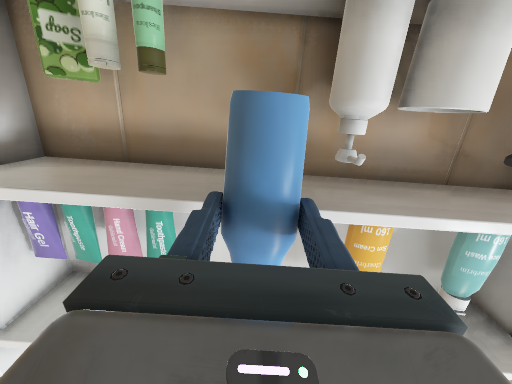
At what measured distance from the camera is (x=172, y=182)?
260 mm

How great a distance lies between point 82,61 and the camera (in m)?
0.241

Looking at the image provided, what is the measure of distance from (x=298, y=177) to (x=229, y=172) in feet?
0.143

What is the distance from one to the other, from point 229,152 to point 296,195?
0.050 m

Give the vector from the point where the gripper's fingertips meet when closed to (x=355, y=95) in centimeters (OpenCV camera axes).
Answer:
(9.6, -10.8, 5.5)

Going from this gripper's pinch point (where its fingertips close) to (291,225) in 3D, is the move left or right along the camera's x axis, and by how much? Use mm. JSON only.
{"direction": "right", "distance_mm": 20}

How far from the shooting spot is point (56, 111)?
316 mm

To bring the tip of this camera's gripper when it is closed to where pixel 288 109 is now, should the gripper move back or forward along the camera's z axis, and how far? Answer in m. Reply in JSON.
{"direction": "back", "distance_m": 0.044}

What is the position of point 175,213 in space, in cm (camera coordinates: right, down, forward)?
(-13.4, 3.6, 36.2)

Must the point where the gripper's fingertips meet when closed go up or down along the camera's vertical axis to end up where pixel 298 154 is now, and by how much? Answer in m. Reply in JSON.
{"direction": "up", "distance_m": 0.033}

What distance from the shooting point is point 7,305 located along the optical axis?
0.983ft

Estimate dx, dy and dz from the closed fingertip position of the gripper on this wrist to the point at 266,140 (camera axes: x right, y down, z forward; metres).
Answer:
(0.003, -0.040, -0.040)

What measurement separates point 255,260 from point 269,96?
0.105m

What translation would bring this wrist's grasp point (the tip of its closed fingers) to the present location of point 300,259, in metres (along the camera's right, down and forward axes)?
(0.076, 0.109, 0.224)

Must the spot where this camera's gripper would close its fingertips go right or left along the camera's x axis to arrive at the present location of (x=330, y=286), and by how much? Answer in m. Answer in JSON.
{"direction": "right", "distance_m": 0.020}

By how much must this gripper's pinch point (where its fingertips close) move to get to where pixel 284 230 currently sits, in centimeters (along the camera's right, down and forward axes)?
(1.5, 1.5, -2.0)

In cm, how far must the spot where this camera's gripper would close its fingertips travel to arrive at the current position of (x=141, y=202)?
12.6

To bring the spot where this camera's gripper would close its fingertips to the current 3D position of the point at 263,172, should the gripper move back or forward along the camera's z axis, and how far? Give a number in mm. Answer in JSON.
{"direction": "back", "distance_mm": 35}

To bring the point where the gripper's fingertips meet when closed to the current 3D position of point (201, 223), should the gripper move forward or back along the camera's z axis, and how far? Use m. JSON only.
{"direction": "back", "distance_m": 0.046}

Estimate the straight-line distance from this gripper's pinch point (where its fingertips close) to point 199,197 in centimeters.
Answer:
8.4
